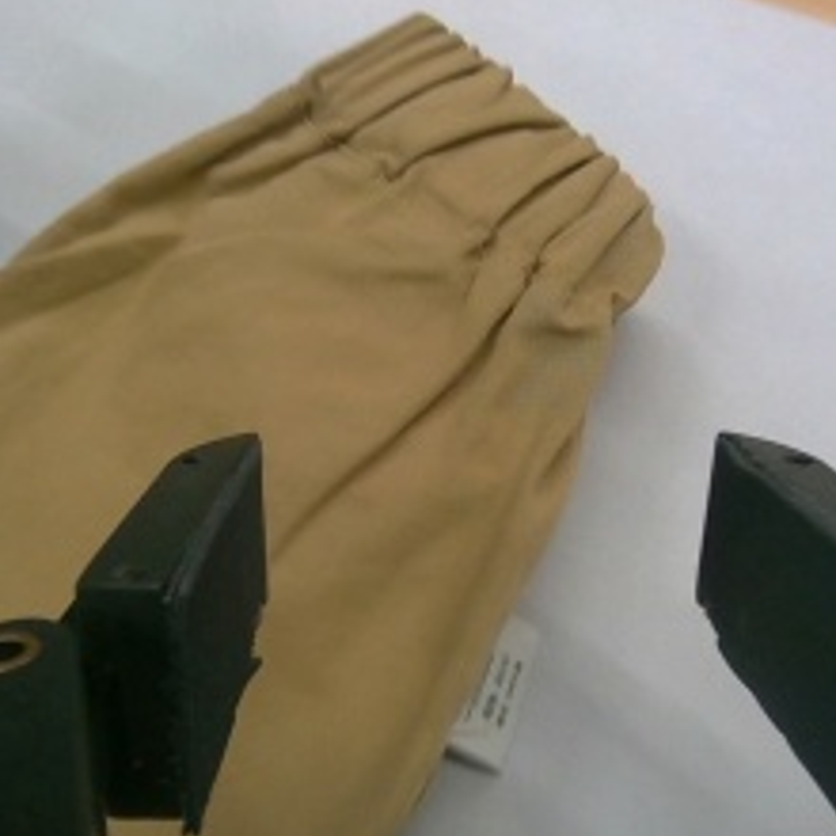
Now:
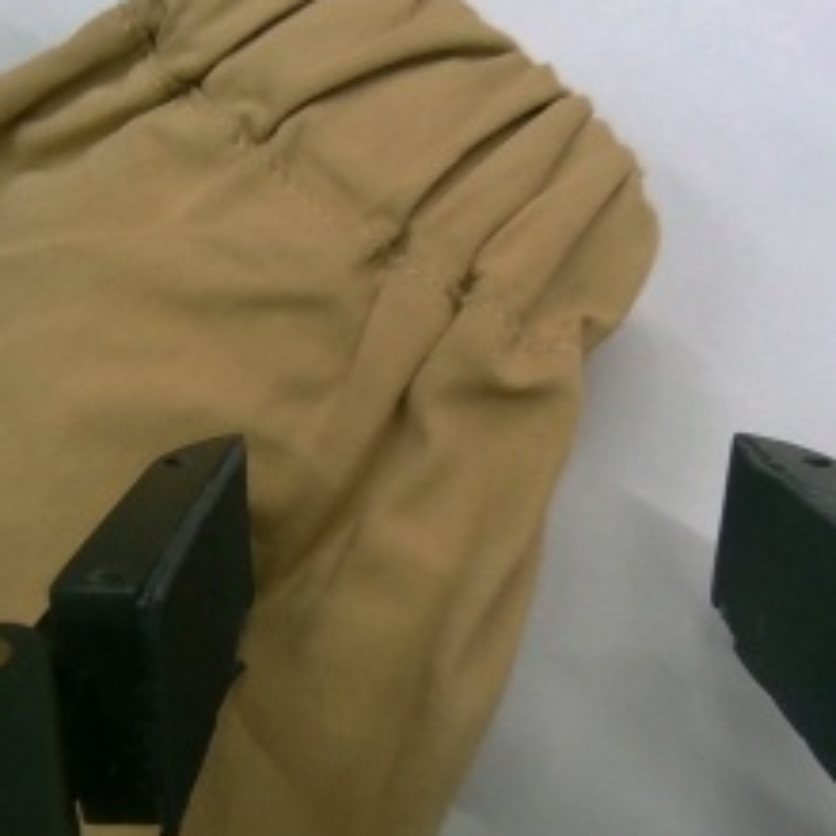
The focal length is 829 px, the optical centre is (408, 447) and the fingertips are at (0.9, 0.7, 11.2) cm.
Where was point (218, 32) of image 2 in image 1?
[361, 107]
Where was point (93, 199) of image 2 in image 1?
[269, 214]
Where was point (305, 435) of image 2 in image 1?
[422, 357]
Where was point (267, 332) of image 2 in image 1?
[399, 296]
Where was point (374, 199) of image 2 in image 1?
[472, 215]
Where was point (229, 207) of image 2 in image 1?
[372, 218]
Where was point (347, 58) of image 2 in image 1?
[454, 127]
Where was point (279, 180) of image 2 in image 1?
[406, 203]
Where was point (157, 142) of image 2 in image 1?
[321, 177]
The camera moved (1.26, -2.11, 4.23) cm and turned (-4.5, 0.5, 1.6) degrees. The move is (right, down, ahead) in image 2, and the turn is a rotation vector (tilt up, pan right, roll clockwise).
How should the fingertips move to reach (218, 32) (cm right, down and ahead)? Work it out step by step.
In image 1: (361, 107)
Lens distortion: small
Without the rotation = (361, 107) rotated by (4.5, -0.5, -1.6) degrees = (341, 30)
Shift in x = 341 - 218 = 123 px
Pixels from centre = 341 - 408 = -67 px
Depth = (focal length · move right - pixels from centre · move ahead) / shift = (829 · 1.26 - (-67) · 4.23) / 123 = (1044.54 - (-283.41)) / 123 = 1327.95 / 123 = 10.8 cm
Right of the camera = (x - centre x) · depth / focal length = (218 - 408) · 10.8 / 829 = -2.5 cm
Down from the camera = (y - centre y) · depth / focal length = (32 - 447) · 10.8 / 829 = -5.4 cm
From the fingertips = (right, down, depth) - fingertips = (-2.5, -5.4, 10.8) - (0.9, 0.7, 11.2) = (-3.4, -6.1, -0.4) cm
Would the fingertips close on that exact spot? no
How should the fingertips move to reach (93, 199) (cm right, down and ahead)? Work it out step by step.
In image 1: (269, 214)
Lens distortion: small
Without the rotation = (269, 214) rotated by (4.5, -0.5, -1.6) degrees = (250, 146)
Shift in x = 250 - 93 = 157 px
Pixels from centre = 250 - 408 = -158 px
Depth = (focal length · move right - pixels from centre · move ahead) / shift = (829 · 1.26 - (-158) · 4.23) / 157 = (1044.54 - (-668.34)) / 157 = 1712.88 / 157 = 10.9 cm
Right of the camera = (x - centre x) · depth / focal length = (93 - 408) · 10.9 / 829 = -4.1 cm
Down from the camera = (y - centre y) · depth / focal length = (199 - 447) · 10.9 / 829 = -3.3 cm
From the fingertips = (right, down, depth) - fingertips = (-4.1, -3.3, 10.9) - (0.9, 0.7, 11.2) = (-5.0, -4.0, -0.3) cm
Would the fingertips close on that exact spot? no
